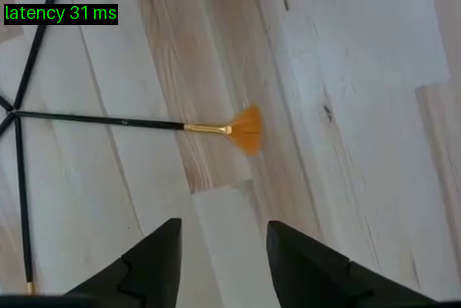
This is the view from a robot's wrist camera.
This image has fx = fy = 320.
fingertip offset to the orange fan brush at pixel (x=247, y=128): 1 inch to the right, 0 inches up, 5 inches forward
